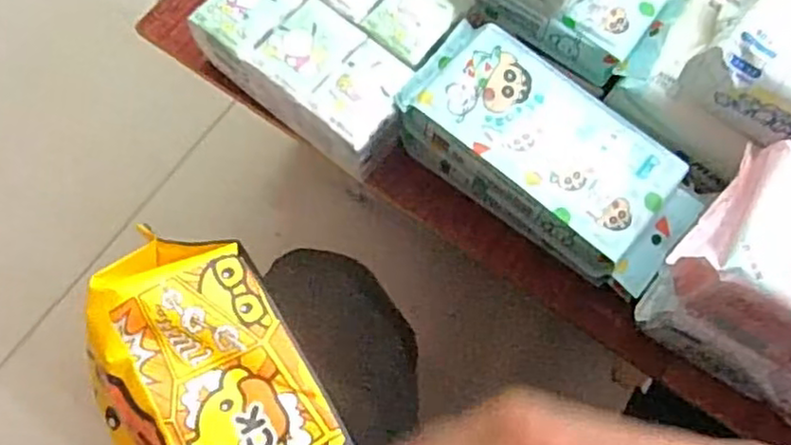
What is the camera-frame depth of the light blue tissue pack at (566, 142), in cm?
48.1
